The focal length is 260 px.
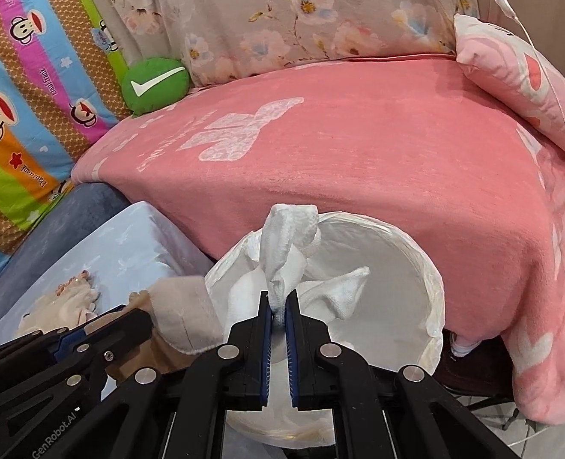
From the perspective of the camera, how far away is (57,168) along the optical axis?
82.8 centimetres

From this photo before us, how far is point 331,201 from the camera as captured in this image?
326 mm

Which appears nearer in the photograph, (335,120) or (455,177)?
(455,177)

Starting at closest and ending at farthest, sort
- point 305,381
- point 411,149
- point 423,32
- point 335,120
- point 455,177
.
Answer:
1. point 305,381
2. point 455,177
3. point 411,149
4. point 335,120
5. point 423,32

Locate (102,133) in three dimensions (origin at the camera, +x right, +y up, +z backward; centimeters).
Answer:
(-85.3, 46.4, -98.9)

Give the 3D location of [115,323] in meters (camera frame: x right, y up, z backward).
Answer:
(-0.085, -0.048, -0.110)

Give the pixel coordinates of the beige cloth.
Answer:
[185,316]

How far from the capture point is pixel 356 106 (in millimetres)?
456

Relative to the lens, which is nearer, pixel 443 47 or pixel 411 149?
pixel 411 149

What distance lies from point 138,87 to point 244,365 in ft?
4.49

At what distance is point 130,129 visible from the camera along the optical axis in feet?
3.05

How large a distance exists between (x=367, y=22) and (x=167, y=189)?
0.76m

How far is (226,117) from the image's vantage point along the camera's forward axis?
0.61 metres

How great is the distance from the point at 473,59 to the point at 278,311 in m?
0.51

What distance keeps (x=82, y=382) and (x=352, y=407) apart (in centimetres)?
9.0

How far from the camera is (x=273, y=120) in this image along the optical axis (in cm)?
50.6

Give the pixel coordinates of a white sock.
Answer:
[286, 243]

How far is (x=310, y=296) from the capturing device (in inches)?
5.36

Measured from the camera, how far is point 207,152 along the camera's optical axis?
0.47m
